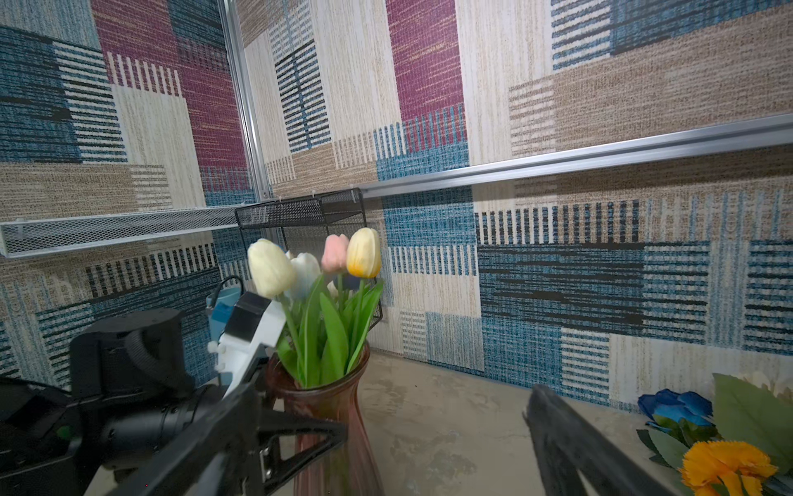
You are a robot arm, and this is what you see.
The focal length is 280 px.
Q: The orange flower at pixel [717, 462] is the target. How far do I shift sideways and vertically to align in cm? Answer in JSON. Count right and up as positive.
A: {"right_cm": 32.3, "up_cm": -21.6}
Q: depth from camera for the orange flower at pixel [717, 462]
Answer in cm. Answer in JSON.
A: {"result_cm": 27.5}
